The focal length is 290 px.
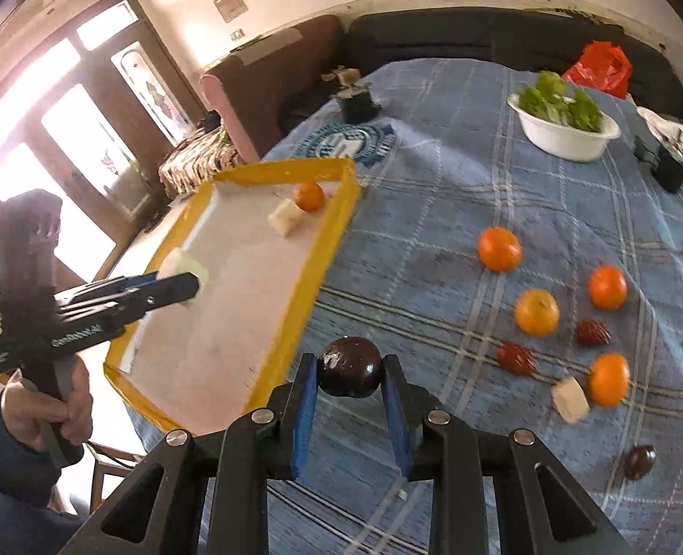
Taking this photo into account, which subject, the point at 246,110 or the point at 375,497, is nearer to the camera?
the point at 375,497

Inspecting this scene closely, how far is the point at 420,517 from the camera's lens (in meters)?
0.131

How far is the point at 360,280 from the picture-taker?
25.4cm

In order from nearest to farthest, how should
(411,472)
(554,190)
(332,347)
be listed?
1. (411,472)
2. (332,347)
3. (554,190)

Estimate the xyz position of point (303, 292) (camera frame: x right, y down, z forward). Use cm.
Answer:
(-3.1, 1.2, 23.1)

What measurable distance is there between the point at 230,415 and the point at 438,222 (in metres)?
0.261

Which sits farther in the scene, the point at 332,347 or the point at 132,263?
the point at 132,263

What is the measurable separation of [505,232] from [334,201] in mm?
158

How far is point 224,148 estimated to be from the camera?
5.290 feet

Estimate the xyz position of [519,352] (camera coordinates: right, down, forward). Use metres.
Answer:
(0.121, 0.050, 0.163)

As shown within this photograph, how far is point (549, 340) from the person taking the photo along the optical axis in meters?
0.168

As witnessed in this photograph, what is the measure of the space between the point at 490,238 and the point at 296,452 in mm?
204

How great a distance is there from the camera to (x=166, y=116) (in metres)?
2.323

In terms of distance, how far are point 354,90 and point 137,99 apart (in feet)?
10.040

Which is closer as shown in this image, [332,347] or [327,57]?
[332,347]

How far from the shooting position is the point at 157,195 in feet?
8.297

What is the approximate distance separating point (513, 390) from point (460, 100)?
1.470ft

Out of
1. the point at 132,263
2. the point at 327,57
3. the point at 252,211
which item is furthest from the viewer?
the point at 132,263

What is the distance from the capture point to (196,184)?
1.978 metres

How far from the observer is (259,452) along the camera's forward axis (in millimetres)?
64

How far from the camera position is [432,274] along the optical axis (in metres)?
0.235

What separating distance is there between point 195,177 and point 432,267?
2.177 m

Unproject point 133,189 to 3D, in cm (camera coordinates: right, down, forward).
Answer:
(-218.9, -94.7, 232.5)
